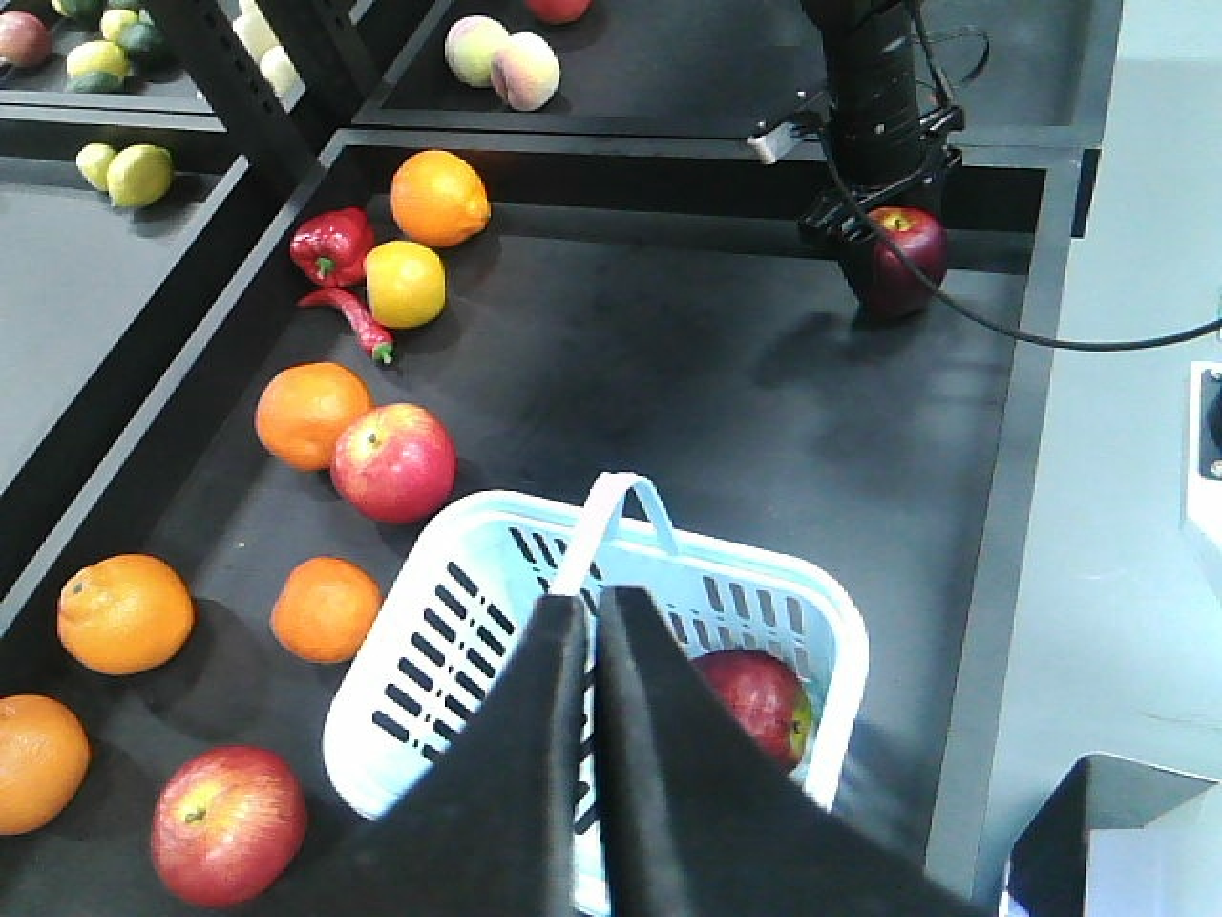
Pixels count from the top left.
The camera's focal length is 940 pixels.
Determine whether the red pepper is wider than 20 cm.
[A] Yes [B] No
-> B
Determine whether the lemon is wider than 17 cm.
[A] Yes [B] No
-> B
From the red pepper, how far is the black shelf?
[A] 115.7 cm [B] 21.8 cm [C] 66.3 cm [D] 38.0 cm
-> D
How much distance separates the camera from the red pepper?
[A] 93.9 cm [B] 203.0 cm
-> A
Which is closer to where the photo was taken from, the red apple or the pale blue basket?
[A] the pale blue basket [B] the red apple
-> A
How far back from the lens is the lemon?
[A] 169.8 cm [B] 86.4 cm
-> B
